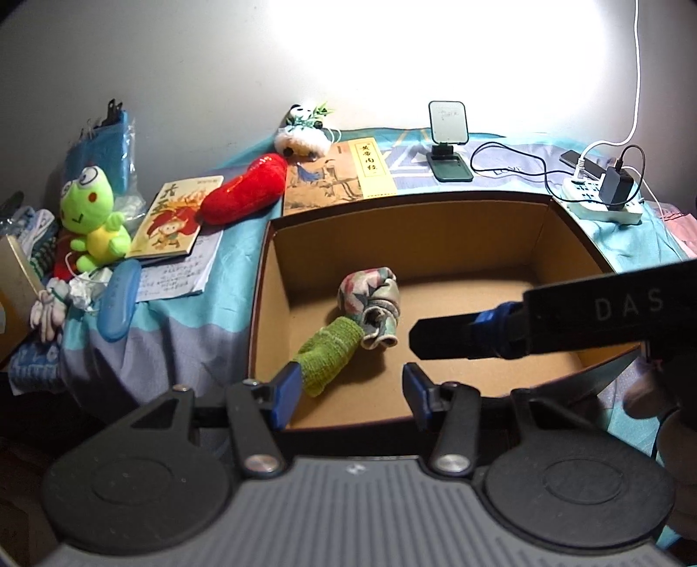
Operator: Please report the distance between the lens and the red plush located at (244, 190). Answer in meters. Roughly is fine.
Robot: 0.47 meters
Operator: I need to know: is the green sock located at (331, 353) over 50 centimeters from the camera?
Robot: no
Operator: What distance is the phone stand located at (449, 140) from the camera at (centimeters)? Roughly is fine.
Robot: 51 centimeters
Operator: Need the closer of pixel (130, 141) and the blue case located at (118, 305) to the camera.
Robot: the blue case located at (118, 305)
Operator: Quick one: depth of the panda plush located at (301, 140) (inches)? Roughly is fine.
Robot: 21 inches
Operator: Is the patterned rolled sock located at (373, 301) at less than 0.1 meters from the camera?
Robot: no
